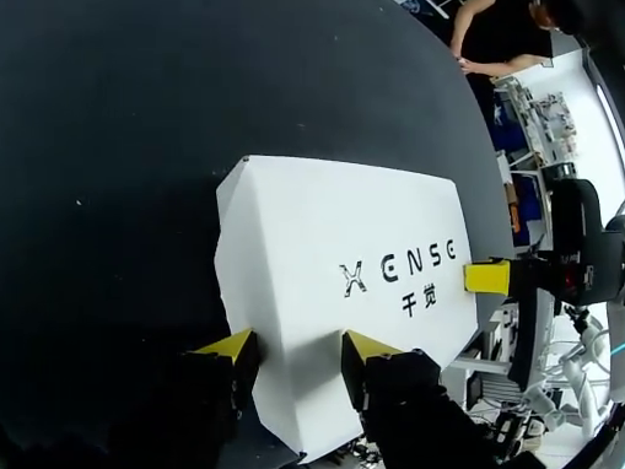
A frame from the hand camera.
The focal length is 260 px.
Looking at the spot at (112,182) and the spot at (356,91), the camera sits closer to the spot at (112,182).
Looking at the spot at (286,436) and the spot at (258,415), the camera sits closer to the spot at (286,436).
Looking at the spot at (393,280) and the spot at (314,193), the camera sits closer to the spot at (314,193).
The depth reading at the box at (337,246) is 11.4 centimetres.
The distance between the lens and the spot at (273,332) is 9.5 centimetres.
